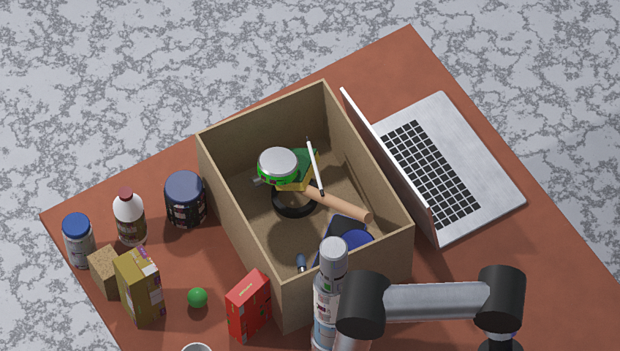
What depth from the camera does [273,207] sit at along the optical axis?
3856 millimetres

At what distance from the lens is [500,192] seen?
3858 millimetres

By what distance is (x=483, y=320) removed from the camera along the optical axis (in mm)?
3026

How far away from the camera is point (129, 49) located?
197.12 inches

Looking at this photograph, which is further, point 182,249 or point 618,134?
point 618,134

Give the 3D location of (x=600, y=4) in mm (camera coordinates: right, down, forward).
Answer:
(821, -482, 5067)

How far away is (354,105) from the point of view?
3.73 meters

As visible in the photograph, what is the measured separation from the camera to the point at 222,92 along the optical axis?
492.7cm

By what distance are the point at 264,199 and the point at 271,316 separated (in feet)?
0.94

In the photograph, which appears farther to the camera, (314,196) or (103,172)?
(103,172)

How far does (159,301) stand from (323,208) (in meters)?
0.43

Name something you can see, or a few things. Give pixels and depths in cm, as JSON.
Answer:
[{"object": "ball", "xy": [197, 297], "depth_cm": 370.2}, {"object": "jar", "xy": [78, 239], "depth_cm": 368.0}]

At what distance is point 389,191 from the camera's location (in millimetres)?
3634

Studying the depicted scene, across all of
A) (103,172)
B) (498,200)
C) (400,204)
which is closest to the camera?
(400,204)

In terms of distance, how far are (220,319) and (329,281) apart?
43.1 centimetres

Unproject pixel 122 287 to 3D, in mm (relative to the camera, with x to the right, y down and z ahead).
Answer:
(-379, 227, 3630)

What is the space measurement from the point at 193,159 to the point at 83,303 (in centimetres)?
82.3

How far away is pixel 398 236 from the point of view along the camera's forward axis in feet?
11.77
